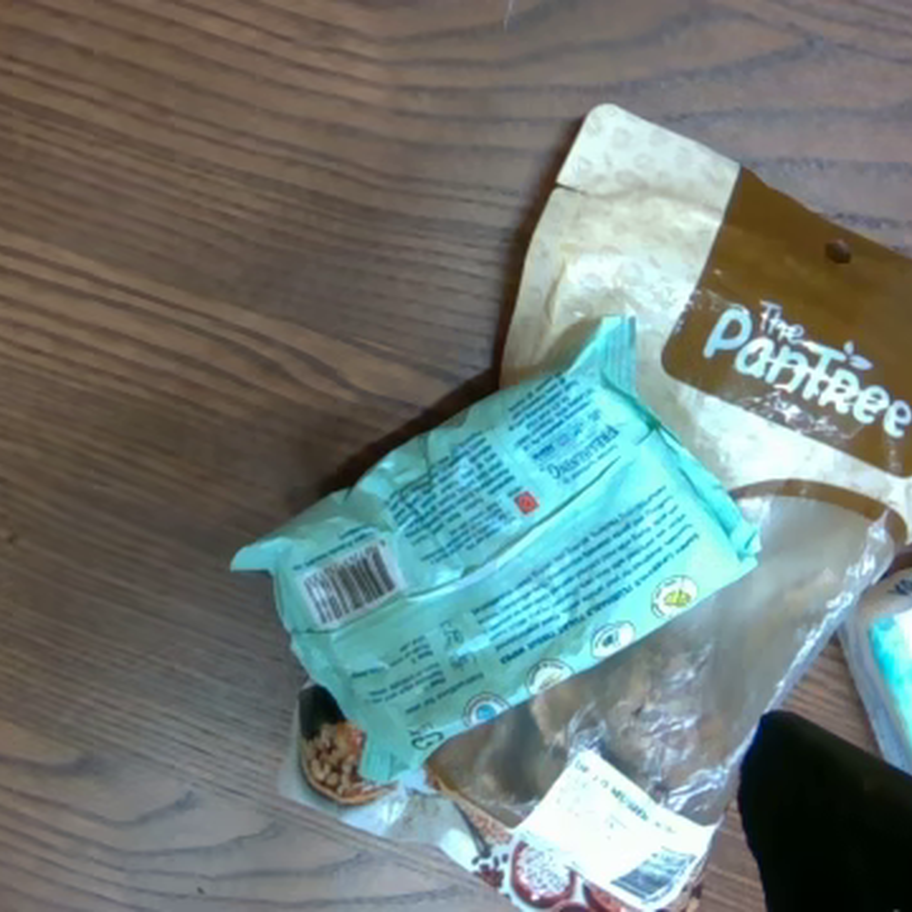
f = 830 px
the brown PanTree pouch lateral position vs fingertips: Right 0.126 meters
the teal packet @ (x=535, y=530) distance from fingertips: 0.131 meters
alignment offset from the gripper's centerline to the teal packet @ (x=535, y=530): Right 0.052 meters and down 0.039 meters
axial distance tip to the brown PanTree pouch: 0.124 meters
